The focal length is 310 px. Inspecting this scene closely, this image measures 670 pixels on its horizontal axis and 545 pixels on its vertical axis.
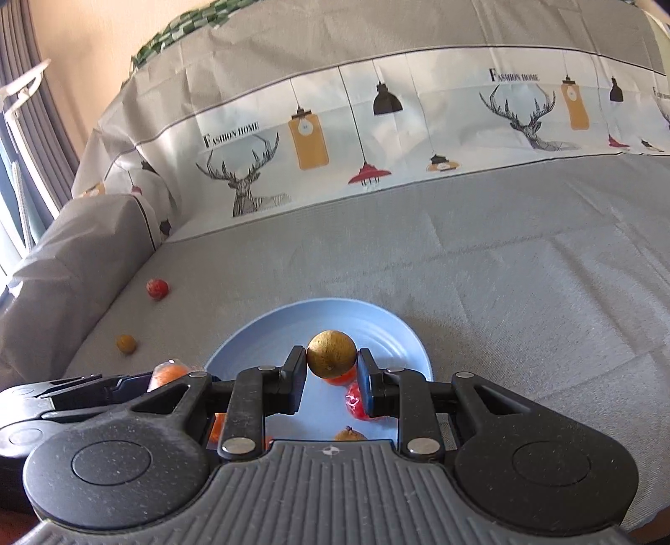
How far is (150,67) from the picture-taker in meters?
0.53

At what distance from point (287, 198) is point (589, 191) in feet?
1.75

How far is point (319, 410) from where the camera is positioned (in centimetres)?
23.6

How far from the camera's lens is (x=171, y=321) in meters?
0.38

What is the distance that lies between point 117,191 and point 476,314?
66.9 centimetres

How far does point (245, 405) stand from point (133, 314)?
0.43 meters

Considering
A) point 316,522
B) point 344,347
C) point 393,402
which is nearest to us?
point 316,522

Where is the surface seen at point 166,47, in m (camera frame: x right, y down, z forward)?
(-0.399, -0.567, 0.525)

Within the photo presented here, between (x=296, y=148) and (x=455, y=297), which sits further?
(x=296, y=148)

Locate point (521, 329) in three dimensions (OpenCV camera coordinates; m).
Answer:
(0.167, 0.042, 0.237)

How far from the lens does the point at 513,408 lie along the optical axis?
6.8 centimetres

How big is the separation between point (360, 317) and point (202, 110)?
56.9cm

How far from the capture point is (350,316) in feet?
0.94

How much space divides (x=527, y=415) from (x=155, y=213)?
696 millimetres

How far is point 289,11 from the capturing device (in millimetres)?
462

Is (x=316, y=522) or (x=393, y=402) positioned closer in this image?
(x=316, y=522)

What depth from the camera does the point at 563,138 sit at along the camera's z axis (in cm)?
48.4

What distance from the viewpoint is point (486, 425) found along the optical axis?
60 millimetres

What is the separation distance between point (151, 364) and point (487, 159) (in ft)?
2.03

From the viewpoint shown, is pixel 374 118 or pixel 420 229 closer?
pixel 420 229

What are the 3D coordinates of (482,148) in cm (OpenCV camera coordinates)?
(29.3, -25.5, 51.9)

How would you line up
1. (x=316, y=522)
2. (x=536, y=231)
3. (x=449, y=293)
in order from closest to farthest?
1. (x=316, y=522)
2. (x=449, y=293)
3. (x=536, y=231)

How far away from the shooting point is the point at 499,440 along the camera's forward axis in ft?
0.18
